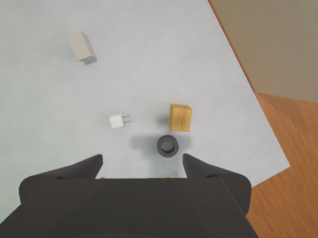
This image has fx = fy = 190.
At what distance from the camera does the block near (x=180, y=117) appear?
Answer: Maybe 39.1 cm.
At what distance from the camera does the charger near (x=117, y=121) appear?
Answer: Maybe 41.8 cm.
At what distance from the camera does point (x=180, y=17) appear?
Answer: Maybe 39.4 cm.
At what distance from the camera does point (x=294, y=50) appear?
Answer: Maybe 62.7 cm.
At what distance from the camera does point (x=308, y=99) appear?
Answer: Maybe 70.3 cm.
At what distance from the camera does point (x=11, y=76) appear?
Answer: Maybe 41.0 cm.
